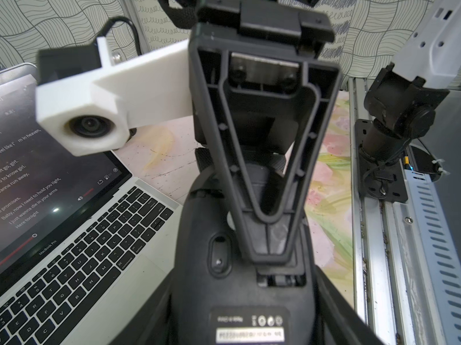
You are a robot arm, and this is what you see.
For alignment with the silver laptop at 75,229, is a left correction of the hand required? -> yes
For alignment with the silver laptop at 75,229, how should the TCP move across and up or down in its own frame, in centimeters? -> 26.5 centimeters to the left, 13.1 centimeters down
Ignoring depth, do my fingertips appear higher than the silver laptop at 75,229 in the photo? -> no
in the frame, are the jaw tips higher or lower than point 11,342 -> higher
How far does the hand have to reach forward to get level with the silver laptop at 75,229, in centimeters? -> about 17.0 centimeters
